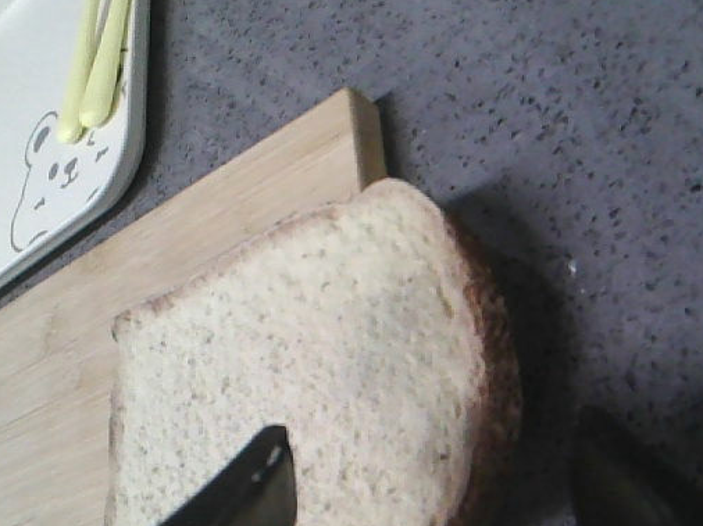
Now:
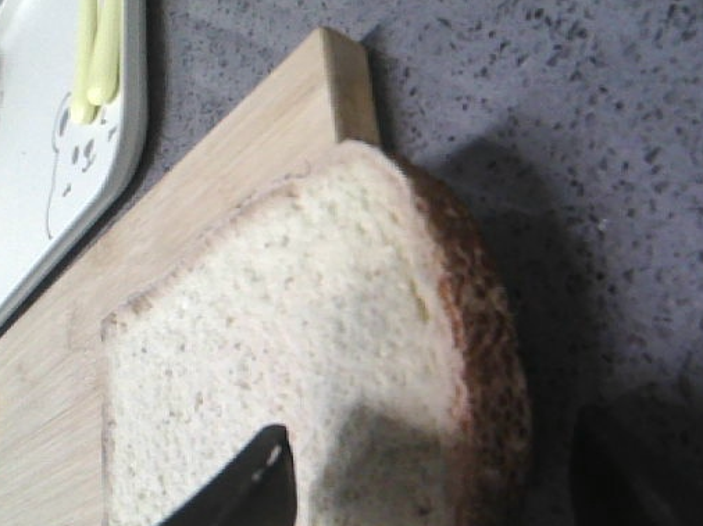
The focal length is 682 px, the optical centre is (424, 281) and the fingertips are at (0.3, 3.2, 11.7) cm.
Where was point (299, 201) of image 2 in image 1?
[338, 223]
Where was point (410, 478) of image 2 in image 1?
[433, 432]
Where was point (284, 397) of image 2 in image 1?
[316, 377]
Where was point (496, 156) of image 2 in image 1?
[490, 204]
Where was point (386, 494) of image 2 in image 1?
[411, 446]
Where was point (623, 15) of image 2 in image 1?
[597, 110]
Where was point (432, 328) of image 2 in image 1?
[457, 321]
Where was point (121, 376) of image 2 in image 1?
[135, 367]
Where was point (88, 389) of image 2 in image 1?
[69, 387]
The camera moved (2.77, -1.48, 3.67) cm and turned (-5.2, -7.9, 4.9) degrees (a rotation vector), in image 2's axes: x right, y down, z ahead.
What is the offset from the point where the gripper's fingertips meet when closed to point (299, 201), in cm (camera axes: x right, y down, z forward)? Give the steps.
Same point in image 1: (338, 223)
Lens distortion: small
Corrected for the turn = (338, 223) rotated by (5.2, 7.9, -4.9) degrees = (425, 164)
Shift in x = 425 - 299 = 126 px
Pixels from centre = 425 - 424 = 1 px
Depth = (focal length * move right - pixels from centre * move ahead) / shift = (682 * 2.77 - 1 * 3.67) / 126 = (1889.14 - 3.67) / 126 = 1885.47 / 126 = 15.0 cm
Right of the camera = (x - centre x) * depth / focal length = (299 - 424) * 15.0 / 682 = -2.7 cm
Down from the camera = (y - centre y) * depth / focal length = (201 - 281) * 15.0 / 682 = -1.8 cm
Offset = (right, down, depth) - fingertips = (-2.7, -1.8, 15.0) - (0.3, 3.2, 11.7) = (-3.0, -5.0, 3.3) cm
Between the fingers? no
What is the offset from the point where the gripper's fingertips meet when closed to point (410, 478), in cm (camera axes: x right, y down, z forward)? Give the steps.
Same point in image 1: (433, 432)
Lens distortion: small
Corrected for the turn = (433, 432) rotated by (5.2, 7.9, -4.9) degrees = (537, 364)
Shift in x = 537 - 410 = 127 px
Pixels from centre = 537 - 424 = 113 px
Depth = (focal length * move right - pixels from centre * move ahead) / shift = (682 * 2.77 - 113 * 3.67) / 127 = (1889.14 - 414.71) / 127 = 1474.43 / 127 = 11.6 cm
Right of the camera = (x - centre x) * depth / focal length = (410 - 424) * 11.6 / 682 = -0.2 cm
Down from the camera = (y - centre y) * depth / focal length = (478 - 281) * 11.6 / 682 = 3.4 cm
Offset = (right, down, depth) - fingertips = (-0.2, 3.4, 11.6) - (0.3, 3.2, 11.7) = (-0.5, 0.2, -0.1) cm
Between the fingers? yes
